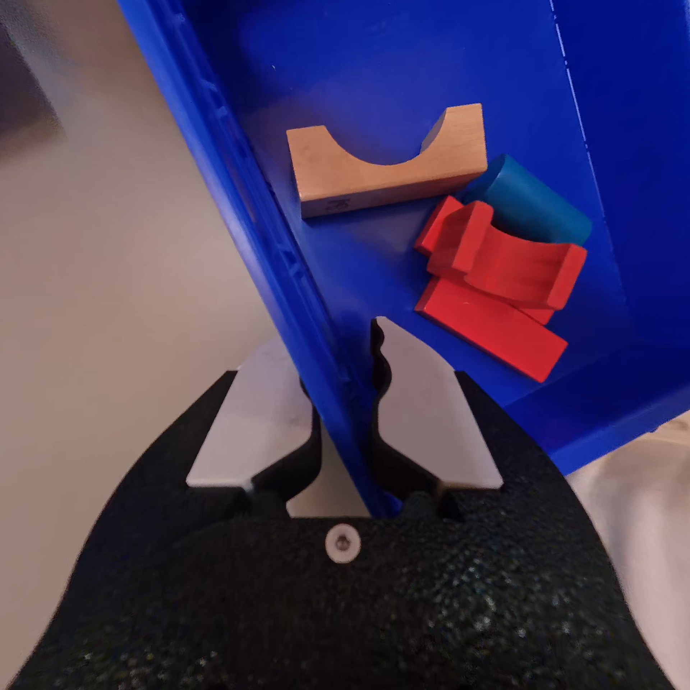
Question: distance from camera to pixel 96,417?
Answer: Approximately 16.0cm

Question: Relative to pixel 281,279, how far back does pixel 248,15 sit?
Answer: Approximately 6.1cm

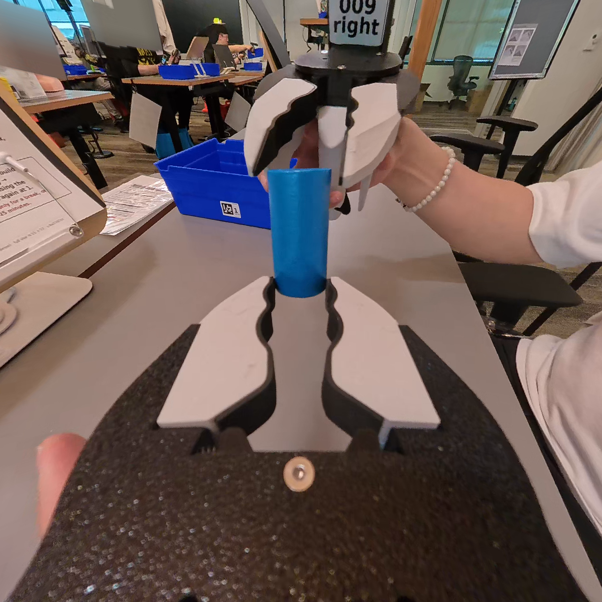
Question: distance from camera to pixel 522,170?
Answer: Approximately 88.7cm

Question: Relative to pixel 223,81, how far back does pixel 243,86 sit?
Answer: Approximately 58.9cm

